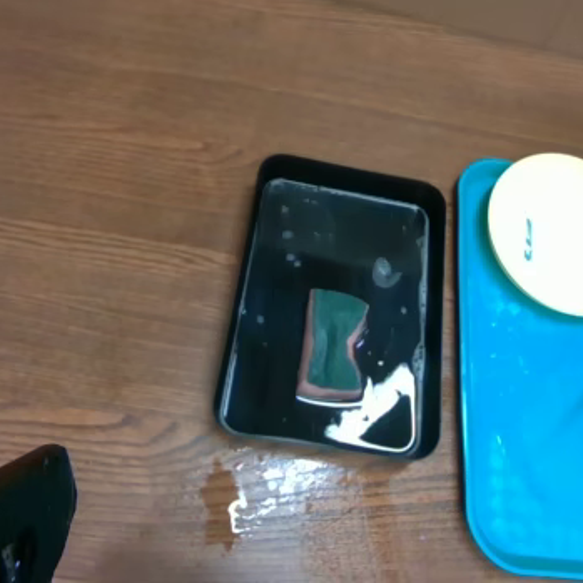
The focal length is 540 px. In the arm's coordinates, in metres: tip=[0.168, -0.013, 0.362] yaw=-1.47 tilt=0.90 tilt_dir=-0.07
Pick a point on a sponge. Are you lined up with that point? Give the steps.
Sponge: pixel (329, 376)
Where the gripper would land if lowered vertically: (239, 514)
Error right in the picture: about 0.070 m
Error up in the picture: about 0.112 m
Picture right, in the arm's axes = (cos(yaw), sin(yaw)) = (cos(-1.47), sin(-1.47)) = (0.101, -0.995)
Picture up, in the arm's axes = (-sin(yaw), cos(yaw)) = (0.995, 0.101)
Move = error right * picture right + error up * picture up = 0.070 * (0.101, -0.995) + 0.112 * (0.995, 0.101) = (0.119, -0.058) m
Target = tip + move = (0.168, -0.013) + (0.119, -0.058) = (0.287, -0.071) m
Distance to move = sqrt(0.119^2 + (-0.058)^2) = 0.132 m
Lined up (within 0.02 m)? 0.132 >= 0.02, so no
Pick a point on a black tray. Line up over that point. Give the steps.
Black tray: pixel (344, 234)
Where the gripper would land if lowered vertically: (239, 514)
Error right in the picture: about 0.083 m
Error up in the picture: about 0.256 m
Picture right, in the arm's axes = (cos(yaw), sin(yaw)) = (cos(-1.47), sin(-1.47)) = (0.101, -0.995)
Picture up, in the arm's axes = (-sin(yaw), cos(yaw)) = (0.995, 0.101)
Move = error right * picture right + error up * picture up = 0.083 * (0.101, -0.995) + 0.256 * (0.995, 0.101) = (0.263, -0.057) m
Target = tip + move = (0.168, -0.013) + (0.263, -0.057) = (0.431, -0.070) m
Distance to move = sqrt(0.263^2 + (-0.057)^2) = 0.269 m
Lined up before the move (within 0.02 m)? 0.269 >= 0.02, so no
